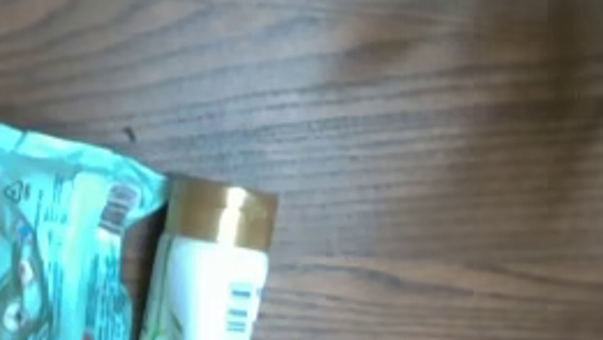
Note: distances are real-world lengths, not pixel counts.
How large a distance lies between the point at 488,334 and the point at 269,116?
0.157 meters

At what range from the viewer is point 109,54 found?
34.9cm

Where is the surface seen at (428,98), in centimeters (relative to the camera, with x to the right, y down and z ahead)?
(6.5, -3.8, 39.0)

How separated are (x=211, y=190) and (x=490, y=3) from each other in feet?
0.616

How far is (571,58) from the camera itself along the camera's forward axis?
0.412m

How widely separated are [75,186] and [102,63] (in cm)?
6.4

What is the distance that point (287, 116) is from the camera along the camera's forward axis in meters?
0.371

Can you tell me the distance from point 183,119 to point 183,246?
0.070 meters

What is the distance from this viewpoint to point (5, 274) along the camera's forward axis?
1.075 ft

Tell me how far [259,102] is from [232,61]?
0.024 metres

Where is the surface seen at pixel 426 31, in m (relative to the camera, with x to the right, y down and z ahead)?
(0.064, -0.073, 0.391)

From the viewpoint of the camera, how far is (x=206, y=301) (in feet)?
1.021

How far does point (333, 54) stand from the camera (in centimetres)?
37.7

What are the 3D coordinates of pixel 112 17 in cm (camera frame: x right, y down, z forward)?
(-9.1, -7.3, 34.9)

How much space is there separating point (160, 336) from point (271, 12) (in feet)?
0.531

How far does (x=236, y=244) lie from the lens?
31.8 cm

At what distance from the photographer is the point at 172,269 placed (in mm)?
317

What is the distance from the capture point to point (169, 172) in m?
0.355
